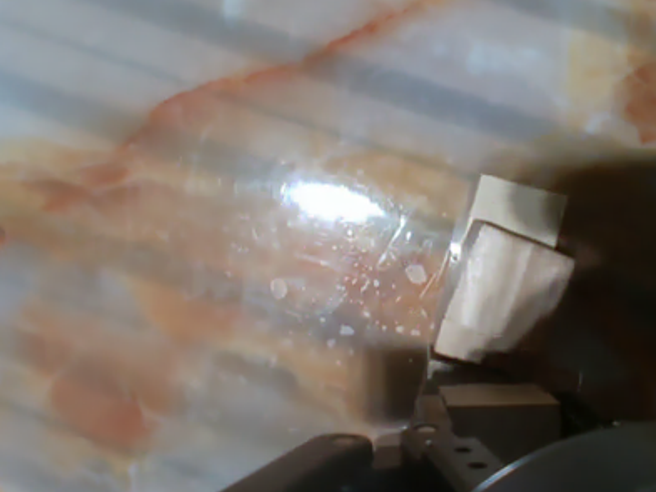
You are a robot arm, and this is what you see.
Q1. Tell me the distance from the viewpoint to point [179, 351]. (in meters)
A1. 0.29 meters

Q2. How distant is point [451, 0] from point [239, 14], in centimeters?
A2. 8 centimeters

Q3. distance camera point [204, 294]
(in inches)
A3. 11 inches

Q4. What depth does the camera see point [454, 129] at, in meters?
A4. 0.27 meters

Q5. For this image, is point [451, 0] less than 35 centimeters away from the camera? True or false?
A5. true

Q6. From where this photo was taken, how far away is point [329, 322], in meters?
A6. 0.28 meters

